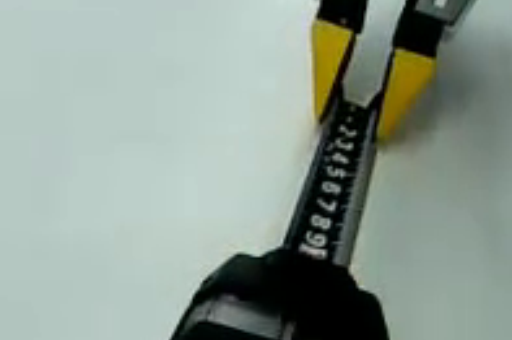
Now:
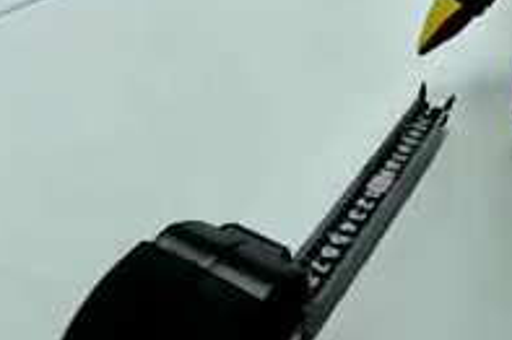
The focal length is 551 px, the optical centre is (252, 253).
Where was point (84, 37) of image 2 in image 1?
out of view
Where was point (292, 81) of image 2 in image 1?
[206, 31]
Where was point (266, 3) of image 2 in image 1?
out of view
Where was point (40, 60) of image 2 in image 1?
out of view
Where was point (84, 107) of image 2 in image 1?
out of view
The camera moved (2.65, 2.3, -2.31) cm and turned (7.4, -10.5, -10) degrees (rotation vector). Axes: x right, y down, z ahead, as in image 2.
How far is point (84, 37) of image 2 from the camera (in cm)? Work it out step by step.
Match in image 1: out of view, so can't triangulate
Depth by eye ≈ 39.5 cm
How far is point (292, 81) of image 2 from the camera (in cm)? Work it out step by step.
Match in image 1: (206, 31)
Lens distortion: too large to triangulate
Depth by eye ≈ 36.8 cm
